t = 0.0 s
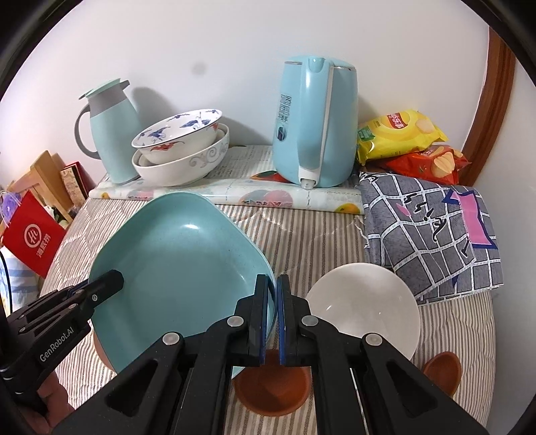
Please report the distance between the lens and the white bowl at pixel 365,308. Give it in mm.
197 mm.

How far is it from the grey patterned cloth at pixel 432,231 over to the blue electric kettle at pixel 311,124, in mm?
214 mm.

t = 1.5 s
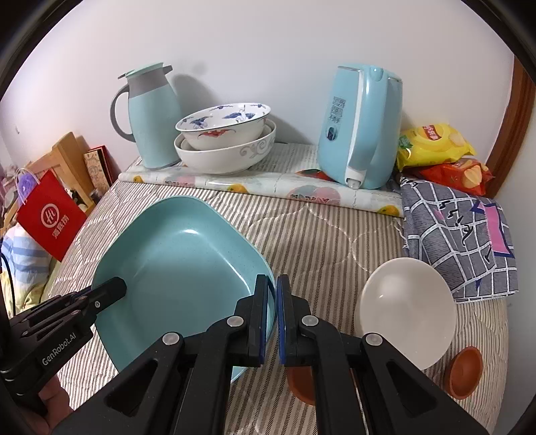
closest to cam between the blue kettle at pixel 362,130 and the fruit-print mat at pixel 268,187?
The blue kettle.

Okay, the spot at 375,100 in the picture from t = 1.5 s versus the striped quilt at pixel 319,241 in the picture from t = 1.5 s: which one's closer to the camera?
The spot at 375,100 in the picture from t = 1.5 s.

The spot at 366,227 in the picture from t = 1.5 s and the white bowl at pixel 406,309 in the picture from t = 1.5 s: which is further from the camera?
The spot at 366,227 in the picture from t = 1.5 s.

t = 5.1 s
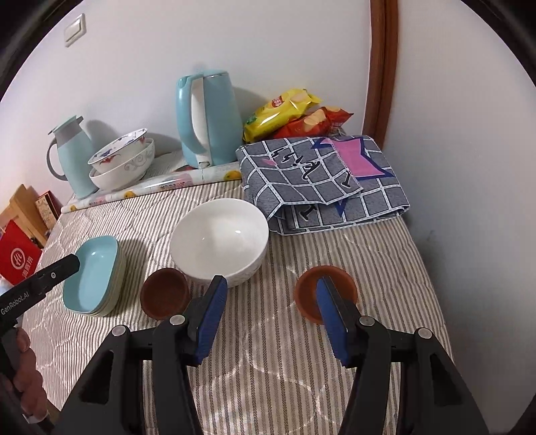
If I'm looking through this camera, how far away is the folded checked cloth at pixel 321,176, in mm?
322 mm.

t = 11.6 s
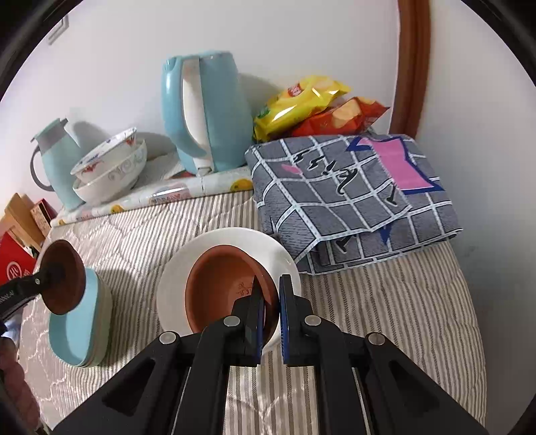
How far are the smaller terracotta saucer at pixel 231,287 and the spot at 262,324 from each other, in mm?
51 mm.

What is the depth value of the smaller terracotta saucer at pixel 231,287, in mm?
124 mm.

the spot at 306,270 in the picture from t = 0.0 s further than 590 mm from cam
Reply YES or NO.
NO.

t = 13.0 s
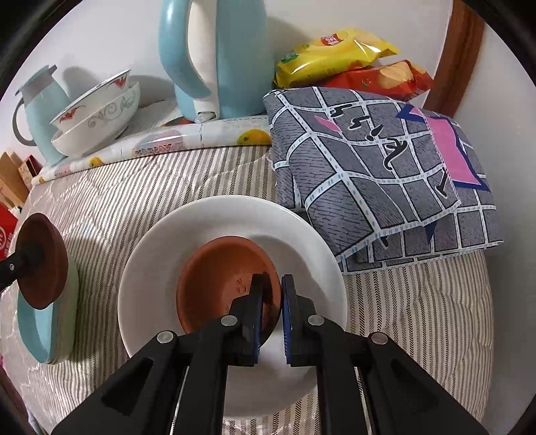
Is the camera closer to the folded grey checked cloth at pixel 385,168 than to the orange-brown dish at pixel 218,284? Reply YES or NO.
NO.

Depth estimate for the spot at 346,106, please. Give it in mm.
161 mm.

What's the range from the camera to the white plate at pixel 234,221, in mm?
123 mm.

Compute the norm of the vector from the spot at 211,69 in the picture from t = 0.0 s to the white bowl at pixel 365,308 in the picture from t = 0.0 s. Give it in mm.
473 mm.

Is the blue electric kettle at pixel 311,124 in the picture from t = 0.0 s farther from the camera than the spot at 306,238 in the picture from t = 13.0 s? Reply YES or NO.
YES.

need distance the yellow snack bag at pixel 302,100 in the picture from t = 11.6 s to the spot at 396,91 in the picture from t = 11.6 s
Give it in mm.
275 mm.

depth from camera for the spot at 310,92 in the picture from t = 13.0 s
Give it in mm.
168 mm.

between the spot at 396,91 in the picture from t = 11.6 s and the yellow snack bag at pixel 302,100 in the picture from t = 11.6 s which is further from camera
The spot at 396,91 in the picture from t = 11.6 s.

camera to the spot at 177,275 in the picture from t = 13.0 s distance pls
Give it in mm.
121 mm.

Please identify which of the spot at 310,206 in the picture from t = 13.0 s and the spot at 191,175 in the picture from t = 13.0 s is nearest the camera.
The spot at 310,206 in the picture from t = 13.0 s.

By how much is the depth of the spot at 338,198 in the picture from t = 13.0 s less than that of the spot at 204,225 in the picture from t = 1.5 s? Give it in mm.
40 mm.

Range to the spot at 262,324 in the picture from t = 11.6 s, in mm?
78 mm.

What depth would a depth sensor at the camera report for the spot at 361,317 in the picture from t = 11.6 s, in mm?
179 mm.

